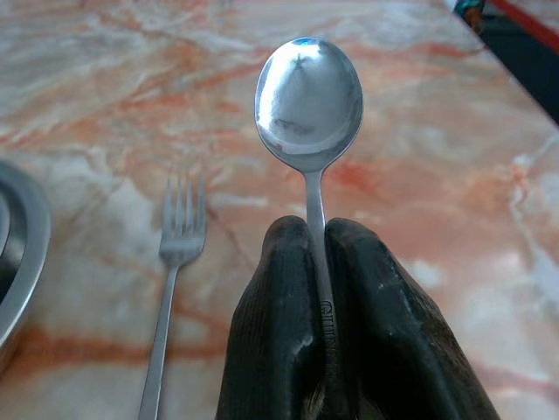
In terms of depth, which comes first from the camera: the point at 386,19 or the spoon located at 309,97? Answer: spoon located at 309,97
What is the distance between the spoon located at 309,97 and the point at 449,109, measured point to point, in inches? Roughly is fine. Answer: 7
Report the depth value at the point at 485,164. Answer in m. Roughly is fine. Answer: 0.22
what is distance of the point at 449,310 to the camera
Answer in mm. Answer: 147
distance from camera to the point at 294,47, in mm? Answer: 135
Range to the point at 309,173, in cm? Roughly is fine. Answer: 12
